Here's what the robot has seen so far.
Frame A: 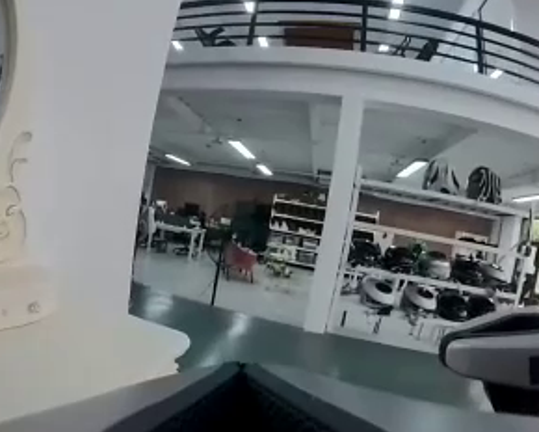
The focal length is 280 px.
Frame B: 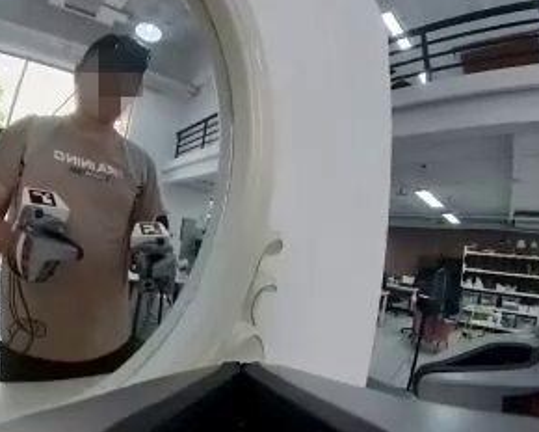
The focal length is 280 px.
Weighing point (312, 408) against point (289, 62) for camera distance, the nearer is point (312, 408).
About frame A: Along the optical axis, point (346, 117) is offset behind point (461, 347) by 102.4 in.
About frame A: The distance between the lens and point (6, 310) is 15.0 in.
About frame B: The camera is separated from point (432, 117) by 98.2 in.
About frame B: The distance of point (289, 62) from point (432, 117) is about 105.6 in.
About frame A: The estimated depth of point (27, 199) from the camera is 20.3 in.
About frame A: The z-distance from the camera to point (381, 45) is 118.1 in.
